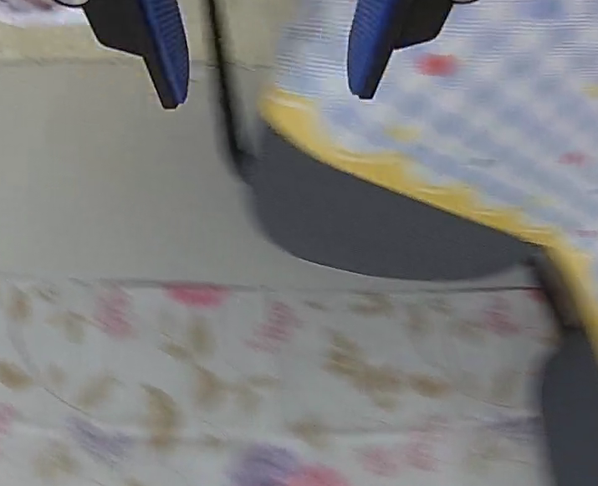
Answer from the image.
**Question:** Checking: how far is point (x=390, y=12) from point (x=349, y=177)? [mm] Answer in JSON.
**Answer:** {"answer_mm": 260}

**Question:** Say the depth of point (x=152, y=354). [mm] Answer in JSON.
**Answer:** {"answer_mm": 570}

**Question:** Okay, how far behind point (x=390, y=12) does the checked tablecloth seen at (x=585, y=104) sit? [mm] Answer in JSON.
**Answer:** {"answer_mm": 211}

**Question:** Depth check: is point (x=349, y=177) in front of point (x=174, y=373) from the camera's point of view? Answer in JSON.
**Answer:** {"answer": true}

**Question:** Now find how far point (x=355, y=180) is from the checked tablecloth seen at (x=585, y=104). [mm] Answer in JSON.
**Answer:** {"answer_mm": 167}

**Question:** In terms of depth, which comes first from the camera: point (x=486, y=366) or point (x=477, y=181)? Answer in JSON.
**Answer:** {"answer": "point (x=477, y=181)"}

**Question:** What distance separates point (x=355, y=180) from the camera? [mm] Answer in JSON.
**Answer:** {"answer_mm": 346}

